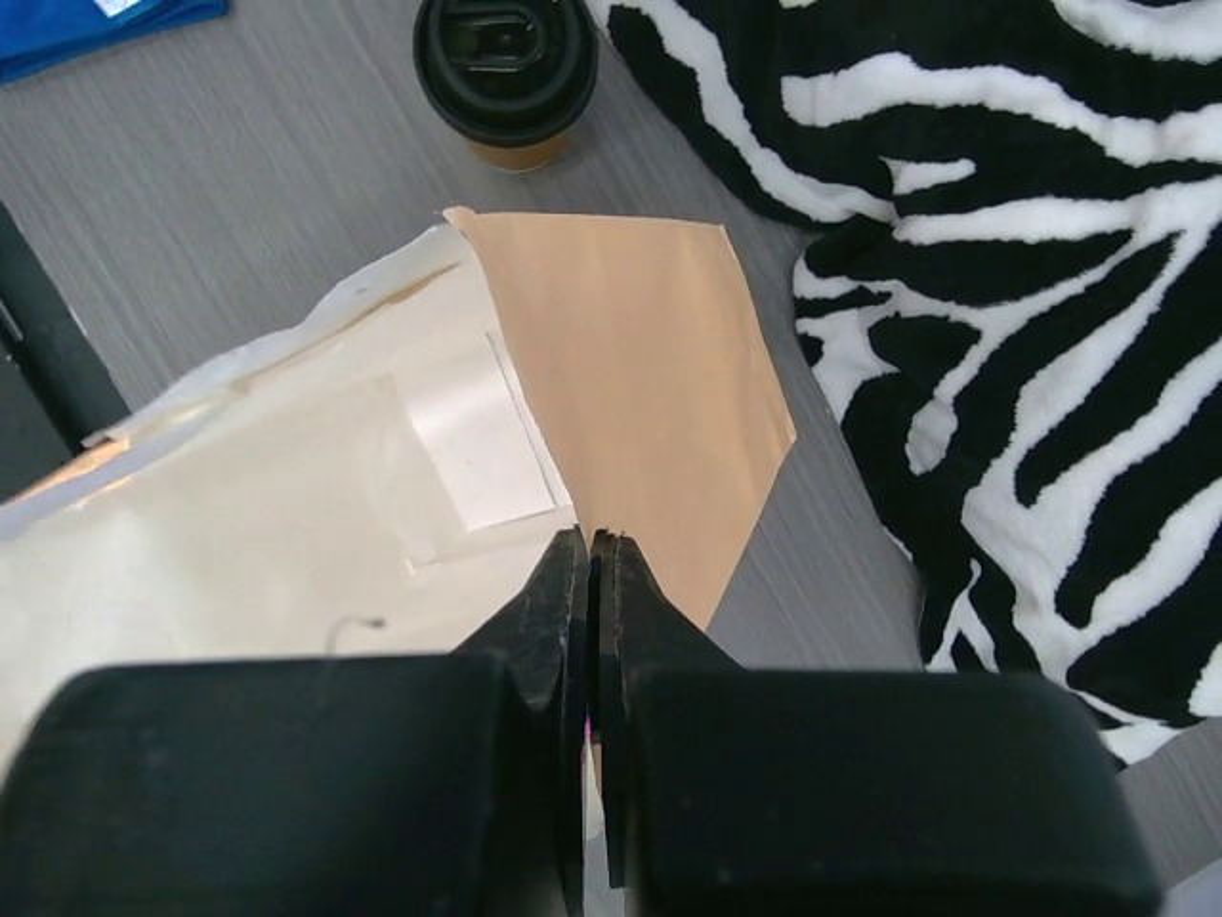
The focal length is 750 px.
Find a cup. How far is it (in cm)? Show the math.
Position in the image: (506, 67)
Endpoints: (422, 85), (592, 85)
Apparent span = 592 - 422 = 170 px
Real span ≈ 8.2 cm
Depth = focal length * real span / apparent span = 750 * 8.2 / 170 = 36.2 cm
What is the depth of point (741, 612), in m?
0.48
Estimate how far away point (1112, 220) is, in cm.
31.0
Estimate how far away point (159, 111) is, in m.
0.43
